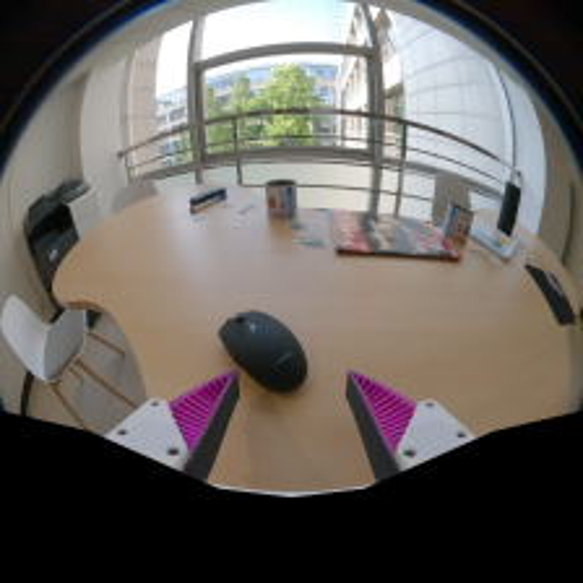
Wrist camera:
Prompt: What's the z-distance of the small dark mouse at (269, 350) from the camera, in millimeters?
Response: It's 200 millimeters away.

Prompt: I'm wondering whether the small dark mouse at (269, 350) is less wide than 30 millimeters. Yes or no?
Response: No.

